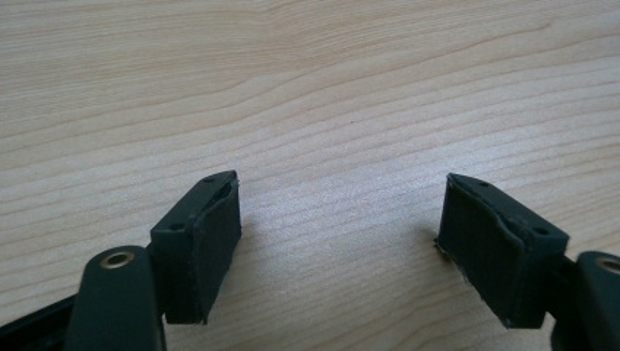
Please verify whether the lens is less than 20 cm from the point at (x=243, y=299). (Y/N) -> Y
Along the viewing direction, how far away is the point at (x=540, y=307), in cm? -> 6.7
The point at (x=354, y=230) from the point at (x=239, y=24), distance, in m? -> 0.121
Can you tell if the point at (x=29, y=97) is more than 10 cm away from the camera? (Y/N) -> Y
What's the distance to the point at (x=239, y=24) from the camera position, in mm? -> 162
